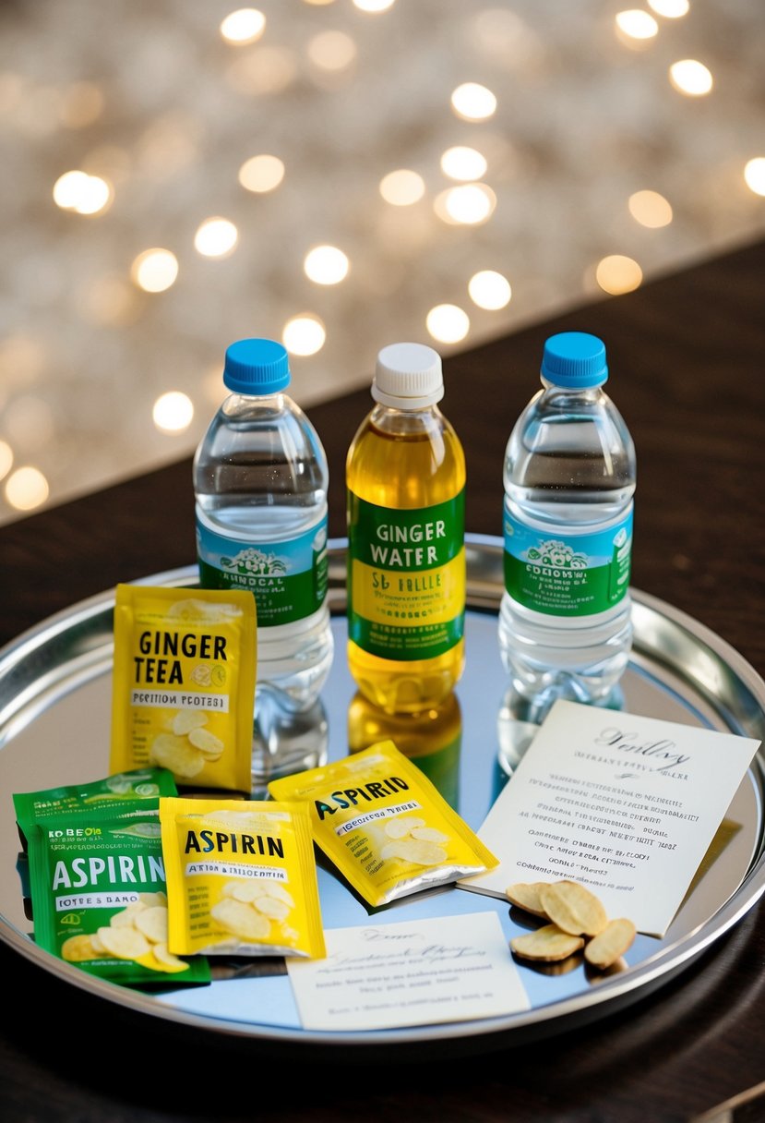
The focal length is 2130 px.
Straight-line distance, the cracker at pixel (546, 945) to the ginger water bottle at pixel (406, 538): 20.4 centimetres.
The estimated depth of the ginger water bottle at pixel (406, 538) from the camera is 98.0 centimetres.
From the look of it, the white bottle cap at pixel (407, 376) is 95.3 centimetres from the camera.
From the lens, the cracker at pixel (546, 945) is about 88.0 centimetres away.
Along the camera's viewing axis, pixel (316, 836) is 93.6 centimetres out.
From the lens, the folded note card at pixel (615, 809) is about 95.9 centimetres away.
The depth of the clear water bottle at pixel (566, 537) is 98.0 centimetres.
The camera depth at pixel (433, 654) is 101.0 centimetres.
